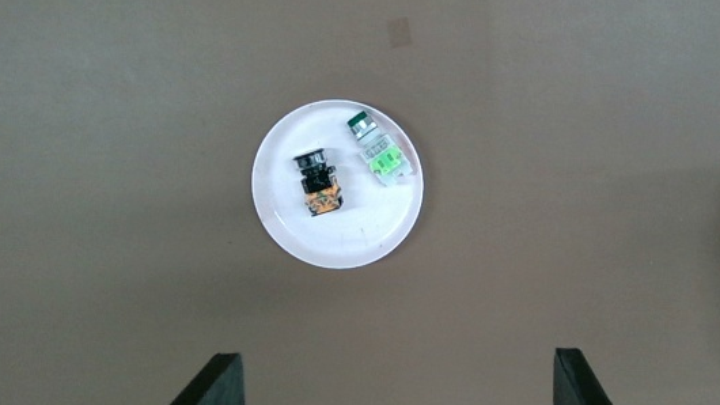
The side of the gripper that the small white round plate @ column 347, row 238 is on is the left.
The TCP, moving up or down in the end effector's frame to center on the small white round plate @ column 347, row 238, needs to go 6 centimeters down.
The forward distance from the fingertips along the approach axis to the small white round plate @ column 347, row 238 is 42 centimeters.
